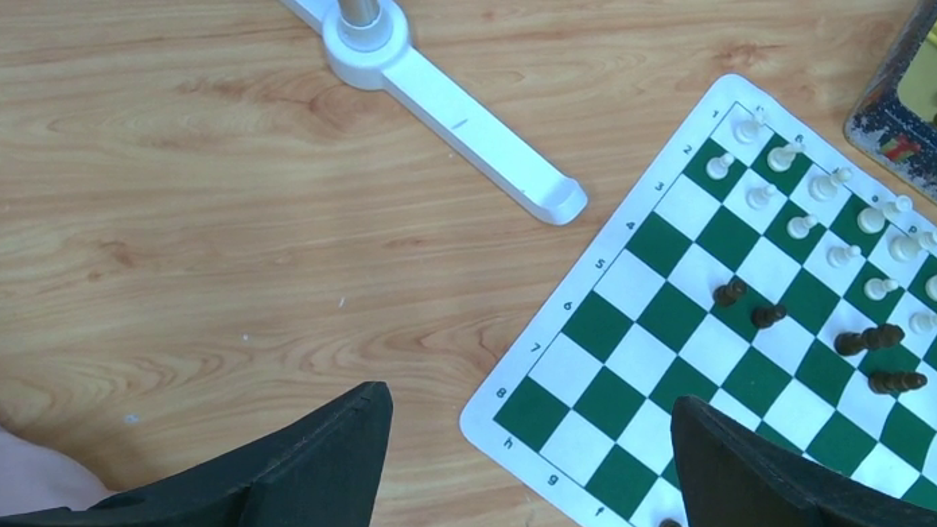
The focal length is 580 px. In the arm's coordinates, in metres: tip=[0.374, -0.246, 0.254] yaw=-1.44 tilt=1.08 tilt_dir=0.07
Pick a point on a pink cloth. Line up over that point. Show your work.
Pink cloth: pixel (11, 477)
Where the gripper would land: (491, 431)
Offset right in the picture ≈ -0.247 m
Offset up in the picture ≈ -0.031 m
Picture right, in the arm's axes = (cos(yaw), sin(yaw)) = (cos(-1.44), sin(-1.44)) = (0.130, -0.991)
Picture up, in the arm's axes = (-sin(yaw), cos(yaw)) = (0.991, 0.130)
Move = offset right * picture right + offset up * picture up = -0.247 * (0.130, -0.991) + (-0.031) * (0.991, 0.130) = (-0.063, 0.241) m
Target = tip + move = (0.374, -0.246) + (-0.063, 0.241) = (0.311, -0.005) m
Distance to move = sqrt((-0.063)^2 + 0.241^2) = 0.249 m
Lined up to begin with (within 0.02 m)? 0.249 >= 0.02, so no
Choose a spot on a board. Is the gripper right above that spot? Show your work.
Board: pixel (629, 343)
Where the gripper would land: (491, 431)
Offset right in the picture ≈ 0.092 m
Offset up in the picture ≈ 0.063 m
Picture right, in the arm's axes = (cos(yaw), sin(yaw)) = (cos(-1.44), sin(-1.44)) = (0.130, -0.991)
Picture up, in the arm's axes = (-sin(yaw), cos(yaw)) = (0.991, 0.130)
Move = offset right * picture right + offset up * picture up = 0.092 * (0.130, -0.991) + 0.063 * (0.991, 0.130) = (0.074, -0.083) m
Target = tip + move = (0.374, -0.246) + (0.074, -0.083) = (0.448, -0.329) m
Distance to move = sqrt(0.074^2 + (-0.083)^2) = 0.111 m
Lined up (within 0.02 m)? 0.111 >= 0.02, so no
